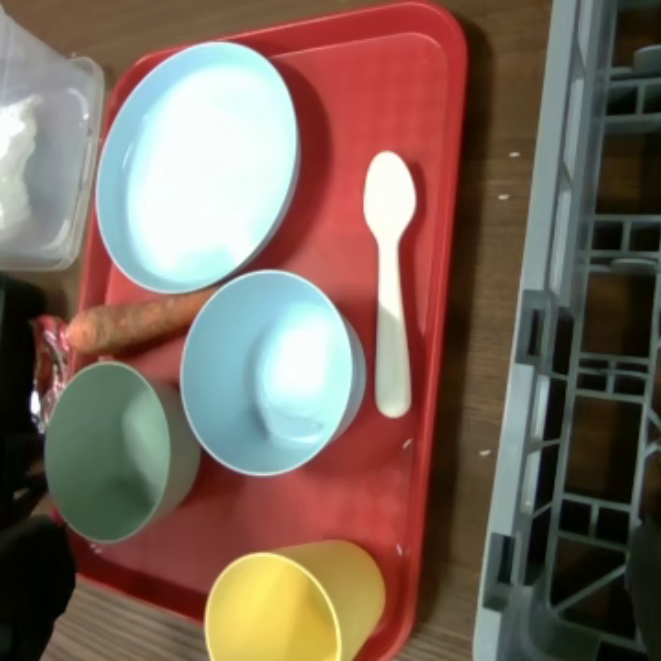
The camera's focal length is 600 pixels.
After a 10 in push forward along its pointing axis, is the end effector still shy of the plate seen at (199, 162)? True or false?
True
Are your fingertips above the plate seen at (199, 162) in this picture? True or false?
False
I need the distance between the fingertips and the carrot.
About 14.7 in
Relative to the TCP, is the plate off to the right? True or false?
False
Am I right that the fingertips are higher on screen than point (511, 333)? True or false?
False
